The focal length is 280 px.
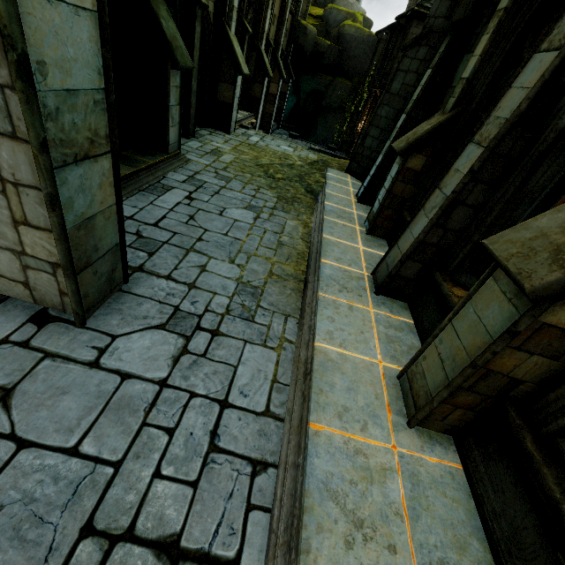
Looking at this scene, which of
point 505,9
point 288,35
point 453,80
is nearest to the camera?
point 505,9

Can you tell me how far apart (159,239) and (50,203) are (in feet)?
9.09

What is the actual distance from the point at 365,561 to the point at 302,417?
1218 mm

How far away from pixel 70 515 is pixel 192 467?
3.02ft

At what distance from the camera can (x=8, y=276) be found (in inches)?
129

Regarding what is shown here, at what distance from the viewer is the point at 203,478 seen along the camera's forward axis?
2576 millimetres

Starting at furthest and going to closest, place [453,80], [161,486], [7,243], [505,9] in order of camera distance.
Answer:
[453,80] → [505,9] → [7,243] → [161,486]

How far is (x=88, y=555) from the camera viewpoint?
2.03 meters

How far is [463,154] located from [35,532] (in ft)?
20.3

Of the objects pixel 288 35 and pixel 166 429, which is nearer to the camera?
pixel 166 429

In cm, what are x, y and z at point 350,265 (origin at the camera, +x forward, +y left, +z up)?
(577, -140, 35)

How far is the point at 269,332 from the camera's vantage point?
13.6 feet

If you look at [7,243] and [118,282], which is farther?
[118,282]

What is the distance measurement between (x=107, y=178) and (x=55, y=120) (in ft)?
2.75

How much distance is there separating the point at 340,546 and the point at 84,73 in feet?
14.5

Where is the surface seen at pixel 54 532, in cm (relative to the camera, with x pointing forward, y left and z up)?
(207, 167, -184)

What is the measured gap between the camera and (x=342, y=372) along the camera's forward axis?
3.56 m

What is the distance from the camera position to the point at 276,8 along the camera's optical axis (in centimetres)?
1841

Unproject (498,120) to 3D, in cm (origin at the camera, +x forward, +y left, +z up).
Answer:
(369, -282, 211)

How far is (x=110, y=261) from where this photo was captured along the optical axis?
12.0ft

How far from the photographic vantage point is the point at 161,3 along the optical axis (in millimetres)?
6660

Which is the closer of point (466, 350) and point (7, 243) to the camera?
point (466, 350)

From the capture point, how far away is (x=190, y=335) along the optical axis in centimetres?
374
